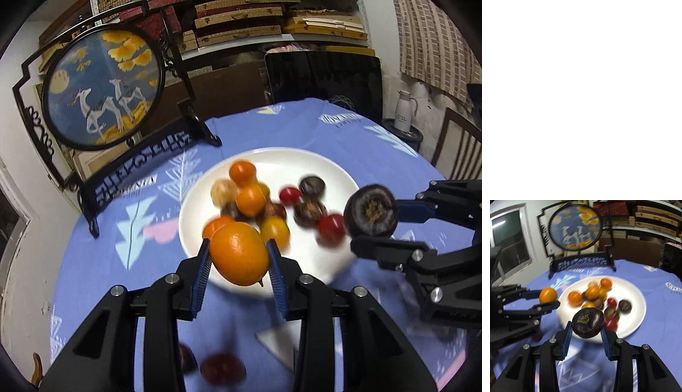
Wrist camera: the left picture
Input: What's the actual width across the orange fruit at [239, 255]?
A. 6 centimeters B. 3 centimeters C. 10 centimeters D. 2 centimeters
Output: B
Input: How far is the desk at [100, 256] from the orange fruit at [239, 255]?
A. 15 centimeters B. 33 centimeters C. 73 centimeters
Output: B
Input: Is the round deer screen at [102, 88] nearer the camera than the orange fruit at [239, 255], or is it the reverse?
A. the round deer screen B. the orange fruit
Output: B
